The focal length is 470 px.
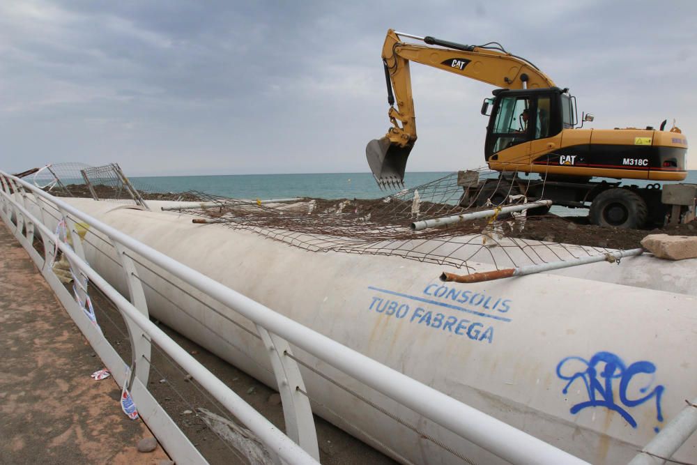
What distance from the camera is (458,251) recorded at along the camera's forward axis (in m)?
5.18

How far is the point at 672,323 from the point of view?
88.1 inches

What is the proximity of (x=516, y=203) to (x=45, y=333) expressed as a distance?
5558 millimetres

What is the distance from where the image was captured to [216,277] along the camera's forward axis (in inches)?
171

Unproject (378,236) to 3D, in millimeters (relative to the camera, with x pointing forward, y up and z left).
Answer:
(4387, -39, -279)

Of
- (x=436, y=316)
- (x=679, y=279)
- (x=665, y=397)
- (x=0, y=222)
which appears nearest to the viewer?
(x=665, y=397)

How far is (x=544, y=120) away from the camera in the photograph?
10055mm

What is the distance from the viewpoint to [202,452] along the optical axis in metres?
3.11

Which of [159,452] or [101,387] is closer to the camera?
[159,452]

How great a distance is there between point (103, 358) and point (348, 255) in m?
1.95

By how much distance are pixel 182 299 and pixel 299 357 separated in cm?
185

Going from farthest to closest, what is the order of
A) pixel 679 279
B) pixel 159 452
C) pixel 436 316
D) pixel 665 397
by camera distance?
pixel 679 279, pixel 436 316, pixel 159 452, pixel 665 397

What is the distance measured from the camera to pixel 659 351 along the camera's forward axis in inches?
84.2

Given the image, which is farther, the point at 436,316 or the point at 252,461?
the point at 436,316

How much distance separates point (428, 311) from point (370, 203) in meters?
10.6

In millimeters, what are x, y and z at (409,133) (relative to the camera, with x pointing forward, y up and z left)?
(12555, 2664, -1642)

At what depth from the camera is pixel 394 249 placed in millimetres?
3918

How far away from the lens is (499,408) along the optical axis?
2422mm

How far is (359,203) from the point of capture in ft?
45.5

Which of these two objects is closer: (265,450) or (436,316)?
(265,450)

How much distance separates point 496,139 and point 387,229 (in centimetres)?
715

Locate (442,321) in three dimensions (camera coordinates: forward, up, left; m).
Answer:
(2.85, -0.55, -0.58)

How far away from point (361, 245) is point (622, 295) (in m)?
2.12
